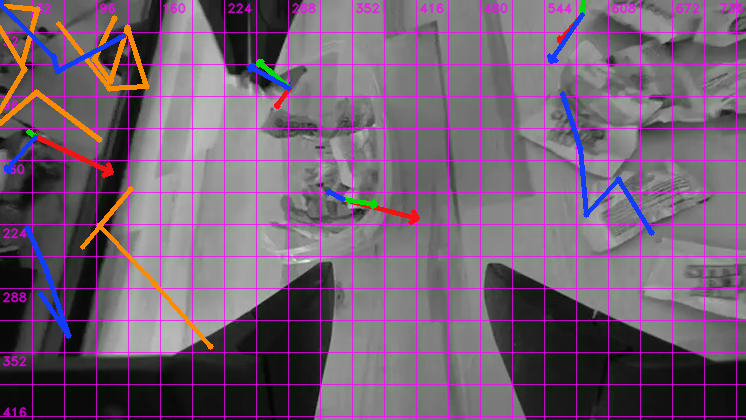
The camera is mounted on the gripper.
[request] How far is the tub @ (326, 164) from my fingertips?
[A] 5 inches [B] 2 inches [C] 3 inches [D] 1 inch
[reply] [A]
